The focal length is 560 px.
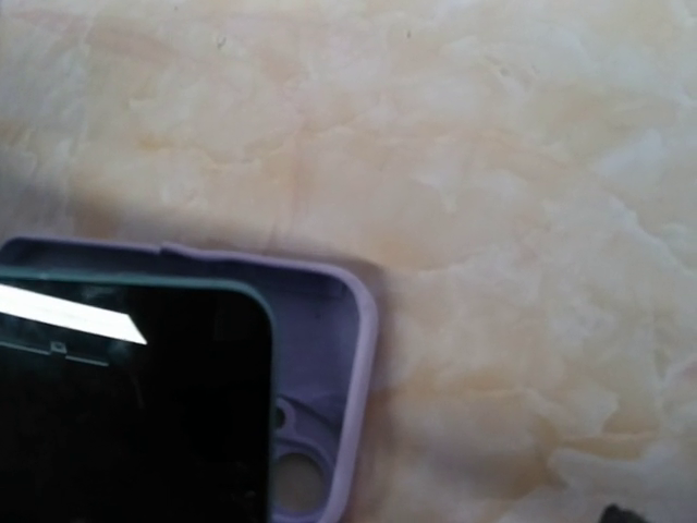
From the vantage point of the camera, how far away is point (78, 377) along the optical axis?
0.455 feet

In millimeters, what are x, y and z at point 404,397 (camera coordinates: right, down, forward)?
(17, 37, 148)

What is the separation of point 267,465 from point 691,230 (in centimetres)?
13.2

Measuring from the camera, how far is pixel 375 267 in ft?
0.530

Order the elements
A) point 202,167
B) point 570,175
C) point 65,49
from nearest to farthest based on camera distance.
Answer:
point 570,175
point 202,167
point 65,49

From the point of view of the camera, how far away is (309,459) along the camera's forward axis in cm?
14.8

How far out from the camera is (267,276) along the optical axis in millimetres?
163

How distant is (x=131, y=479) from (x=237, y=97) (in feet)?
0.434

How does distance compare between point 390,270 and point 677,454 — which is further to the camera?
point 390,270

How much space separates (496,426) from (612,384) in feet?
0.107

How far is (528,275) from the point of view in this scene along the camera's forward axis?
0.149 meters

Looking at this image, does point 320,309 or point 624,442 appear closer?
point 624,442

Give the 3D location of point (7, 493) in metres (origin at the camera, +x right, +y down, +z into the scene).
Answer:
(-0.095, 0.065, 0.136)

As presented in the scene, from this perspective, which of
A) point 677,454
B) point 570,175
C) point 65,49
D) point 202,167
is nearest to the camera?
point 677,454

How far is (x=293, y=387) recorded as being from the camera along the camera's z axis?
6.02 inches

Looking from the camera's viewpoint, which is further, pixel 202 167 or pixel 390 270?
pixel 202 167

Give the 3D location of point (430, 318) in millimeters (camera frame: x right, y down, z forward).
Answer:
(24, 16, 153)

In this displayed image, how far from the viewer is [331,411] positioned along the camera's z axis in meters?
0.149

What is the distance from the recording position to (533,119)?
16.3 cm

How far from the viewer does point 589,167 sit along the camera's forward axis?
0.154 meters

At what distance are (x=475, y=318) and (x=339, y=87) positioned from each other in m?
0.091

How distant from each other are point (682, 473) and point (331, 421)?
3.68 inches

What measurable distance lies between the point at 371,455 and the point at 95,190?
5.54 inches
